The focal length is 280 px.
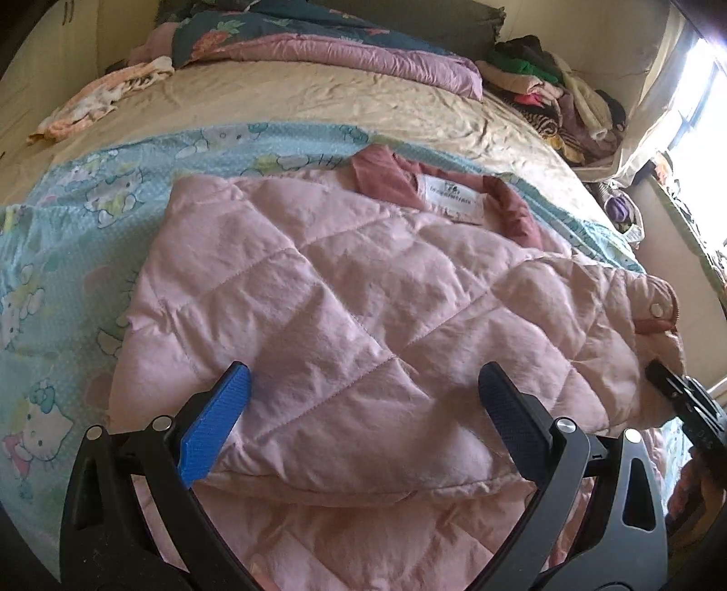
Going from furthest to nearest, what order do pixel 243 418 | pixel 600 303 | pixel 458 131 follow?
pixel 458 131 > pixel 600 303 > pixel 243 418

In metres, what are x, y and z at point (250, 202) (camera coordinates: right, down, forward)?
(-0.071, -0.055, 0.161)

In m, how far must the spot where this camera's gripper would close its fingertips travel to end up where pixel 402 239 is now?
0.076

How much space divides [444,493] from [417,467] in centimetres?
1.9

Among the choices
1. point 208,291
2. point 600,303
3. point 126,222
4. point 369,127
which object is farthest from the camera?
point 369,127

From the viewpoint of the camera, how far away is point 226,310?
0.122 meters

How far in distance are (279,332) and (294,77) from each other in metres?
0.737

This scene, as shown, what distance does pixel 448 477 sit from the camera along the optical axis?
0.094m

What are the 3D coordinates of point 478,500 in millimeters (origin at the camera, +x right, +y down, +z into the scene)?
(68, 125, 120)

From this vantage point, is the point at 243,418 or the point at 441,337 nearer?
the point at 243,418

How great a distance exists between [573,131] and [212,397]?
6.127 ft

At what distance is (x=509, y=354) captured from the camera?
0.126 meters

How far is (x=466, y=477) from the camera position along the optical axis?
3.72 inches

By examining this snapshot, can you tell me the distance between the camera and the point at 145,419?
8.6cm

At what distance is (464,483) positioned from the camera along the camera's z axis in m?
0.093

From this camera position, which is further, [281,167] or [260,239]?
[281,167]

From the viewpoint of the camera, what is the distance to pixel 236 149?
28.8 centimetres

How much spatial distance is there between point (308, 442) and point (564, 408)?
0.422ft

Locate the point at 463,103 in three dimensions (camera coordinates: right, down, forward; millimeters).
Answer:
(331, -611, 733)

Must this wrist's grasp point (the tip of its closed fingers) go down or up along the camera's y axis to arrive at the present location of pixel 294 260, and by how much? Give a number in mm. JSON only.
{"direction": "up", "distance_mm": 50}

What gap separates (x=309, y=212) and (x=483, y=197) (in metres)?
0.244

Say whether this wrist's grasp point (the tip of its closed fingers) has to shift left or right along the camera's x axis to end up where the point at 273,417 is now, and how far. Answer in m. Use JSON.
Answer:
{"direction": "left", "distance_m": 0.037}

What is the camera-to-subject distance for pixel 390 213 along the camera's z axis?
0.181m

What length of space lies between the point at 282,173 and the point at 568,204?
24.09 inches

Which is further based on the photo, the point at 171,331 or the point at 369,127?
the point at 369,127

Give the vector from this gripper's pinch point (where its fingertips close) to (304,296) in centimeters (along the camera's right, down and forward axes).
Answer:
(-2.8, -3.1, 0.1)

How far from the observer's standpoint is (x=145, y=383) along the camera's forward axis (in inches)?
3.74
